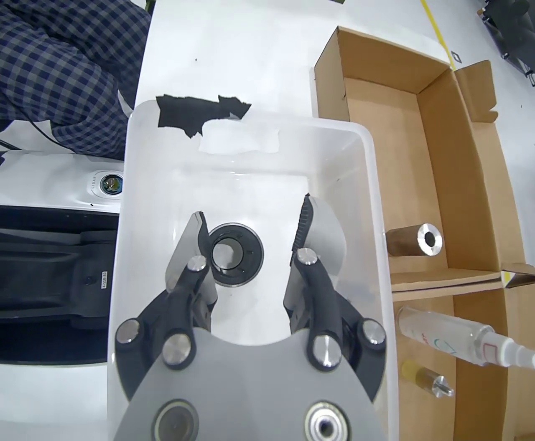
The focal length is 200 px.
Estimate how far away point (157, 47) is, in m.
0.261
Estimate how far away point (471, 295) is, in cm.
25.5
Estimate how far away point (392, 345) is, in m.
0.141
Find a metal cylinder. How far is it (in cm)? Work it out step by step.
Location: (422, 239)
Edges: (414, 225), (414, 255)
Span in the image = 255 - 225 = 30 px
Physical span ≈ 3.6 cm
Distance from the camera = focal length * physical span / span in the image = 200 * 3.6 / 30 = 24.0 cm
